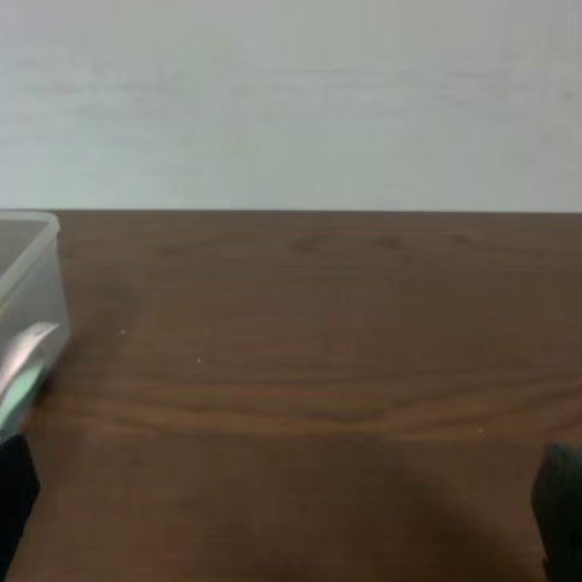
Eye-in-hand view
the white plastic fork distance from fingertips (mm): 283
